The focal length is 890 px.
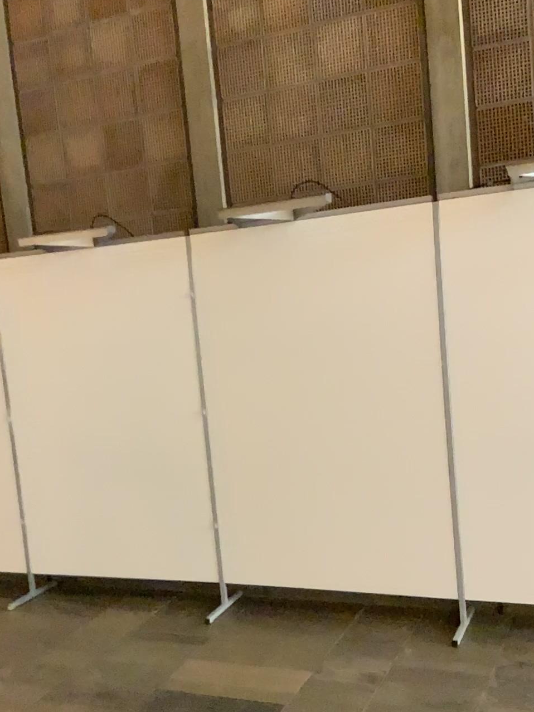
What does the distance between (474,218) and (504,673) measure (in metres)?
1.89

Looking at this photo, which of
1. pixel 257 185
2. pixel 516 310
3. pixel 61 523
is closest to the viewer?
pixel 516 310

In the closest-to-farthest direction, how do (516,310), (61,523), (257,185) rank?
(516,310) < (257,185) < (61,523)

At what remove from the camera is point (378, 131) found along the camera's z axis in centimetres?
425

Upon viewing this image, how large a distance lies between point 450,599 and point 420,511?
1.49ft

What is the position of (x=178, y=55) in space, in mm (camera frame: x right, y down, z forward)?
(-451, -1515, 4575)

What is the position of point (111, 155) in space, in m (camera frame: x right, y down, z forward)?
(-0.84, -1.07, 4.81)

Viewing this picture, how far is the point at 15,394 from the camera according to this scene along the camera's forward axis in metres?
4.91

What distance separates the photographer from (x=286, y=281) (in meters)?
4.26

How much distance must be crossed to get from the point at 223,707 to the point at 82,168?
2.93m

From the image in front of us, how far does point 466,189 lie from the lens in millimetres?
4046

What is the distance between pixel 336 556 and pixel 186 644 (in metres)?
0.83

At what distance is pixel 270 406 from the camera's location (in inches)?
172

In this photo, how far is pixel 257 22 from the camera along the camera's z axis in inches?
173

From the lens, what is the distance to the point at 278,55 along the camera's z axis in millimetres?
4387

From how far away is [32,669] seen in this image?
12.9 feet

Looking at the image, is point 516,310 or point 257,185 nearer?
point 516,310

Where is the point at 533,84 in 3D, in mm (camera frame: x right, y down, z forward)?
(1143, -1164, 3963)

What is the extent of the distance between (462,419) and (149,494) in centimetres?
170

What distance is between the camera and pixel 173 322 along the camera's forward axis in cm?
450

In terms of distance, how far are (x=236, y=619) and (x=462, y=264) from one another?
203cm

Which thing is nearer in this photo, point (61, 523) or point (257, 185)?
point (257, 185)
